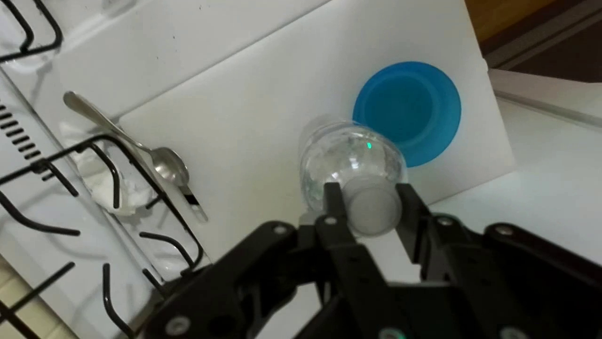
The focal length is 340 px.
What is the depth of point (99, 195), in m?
0.469
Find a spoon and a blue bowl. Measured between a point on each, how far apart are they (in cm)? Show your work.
Spoon: pixel (168, 164), depth ≈ 44.7 cm
Blue bowl: pixel (408, 106), depth ≈ 43.1 cm
Difference across the image ≈ 31.5 cm
Depth difference = 44.7 − 43.1 = 1.6 cm
Total distance = √(difference across the image² + depth difference²) = √(31.5² + 1.6²) = 31.5 cm
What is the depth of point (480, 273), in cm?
9.2
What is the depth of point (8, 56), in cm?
42.6
